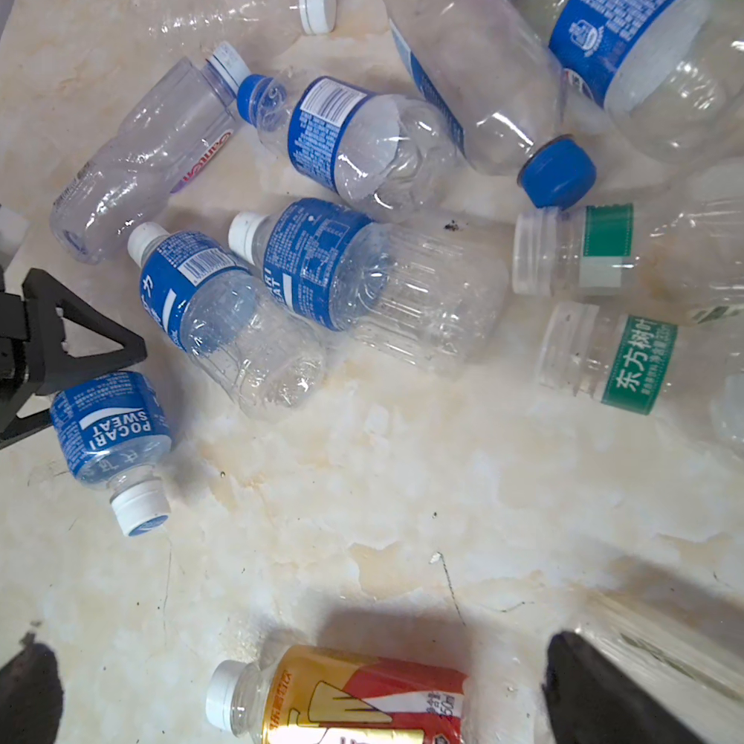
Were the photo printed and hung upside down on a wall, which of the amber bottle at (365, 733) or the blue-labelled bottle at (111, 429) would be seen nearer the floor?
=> the blue-labelled bottle
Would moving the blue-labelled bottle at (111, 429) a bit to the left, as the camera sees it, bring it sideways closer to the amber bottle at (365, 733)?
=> no
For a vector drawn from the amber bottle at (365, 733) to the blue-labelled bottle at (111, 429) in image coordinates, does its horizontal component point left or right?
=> left
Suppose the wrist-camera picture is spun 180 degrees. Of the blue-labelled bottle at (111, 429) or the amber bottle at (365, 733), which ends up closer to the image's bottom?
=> the blue-labelled bottle
